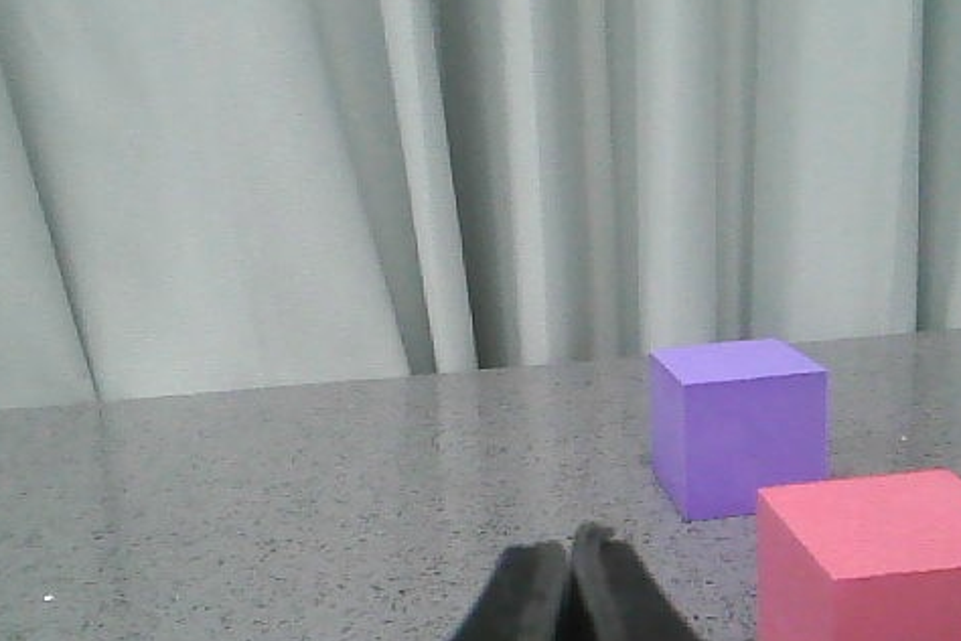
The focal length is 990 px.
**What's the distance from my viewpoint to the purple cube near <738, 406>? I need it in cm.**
40.0 centimeters

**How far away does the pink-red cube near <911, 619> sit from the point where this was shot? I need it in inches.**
9.5 inches

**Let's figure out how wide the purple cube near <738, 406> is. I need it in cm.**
7.5 centimeters

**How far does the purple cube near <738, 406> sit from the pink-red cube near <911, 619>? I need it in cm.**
16.6 centimeters

